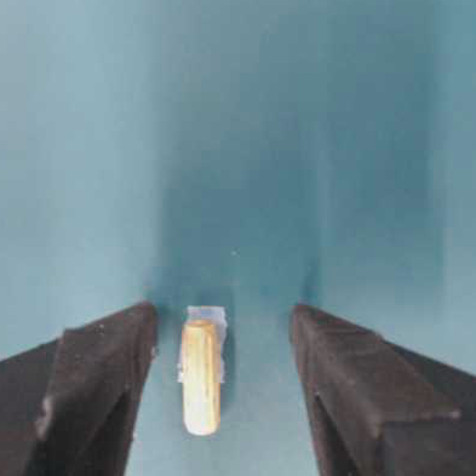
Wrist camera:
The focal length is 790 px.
Input: Quick question, how long is the rod at pixel x=201, y=377?
Output: 26 mm.
